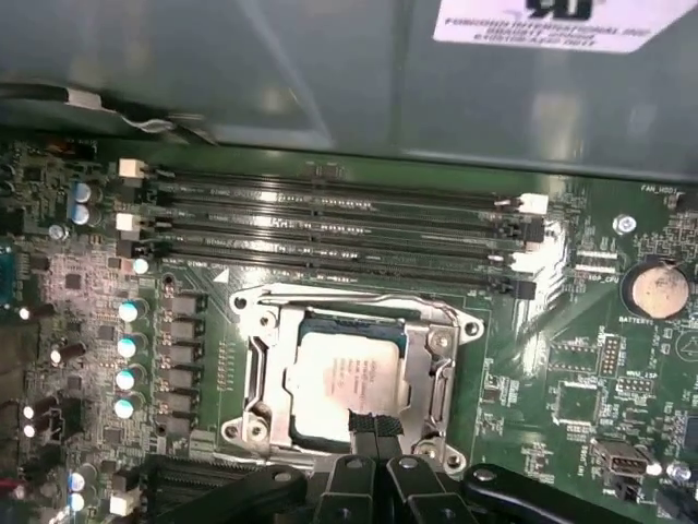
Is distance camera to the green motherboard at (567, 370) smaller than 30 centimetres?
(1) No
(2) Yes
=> 2
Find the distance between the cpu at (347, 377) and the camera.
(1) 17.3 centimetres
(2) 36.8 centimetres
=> 1
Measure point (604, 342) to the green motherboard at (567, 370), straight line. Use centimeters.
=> 1.8 centimetres
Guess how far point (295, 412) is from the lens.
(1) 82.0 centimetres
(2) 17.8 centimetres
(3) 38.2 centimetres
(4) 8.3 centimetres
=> 2
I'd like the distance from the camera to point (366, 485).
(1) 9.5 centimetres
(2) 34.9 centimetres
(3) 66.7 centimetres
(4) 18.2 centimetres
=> 1
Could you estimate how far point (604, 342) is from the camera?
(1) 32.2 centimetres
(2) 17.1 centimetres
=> 2
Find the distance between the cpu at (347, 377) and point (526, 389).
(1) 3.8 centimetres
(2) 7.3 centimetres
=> 2
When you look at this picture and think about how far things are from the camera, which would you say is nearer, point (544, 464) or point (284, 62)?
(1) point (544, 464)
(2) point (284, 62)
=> 2
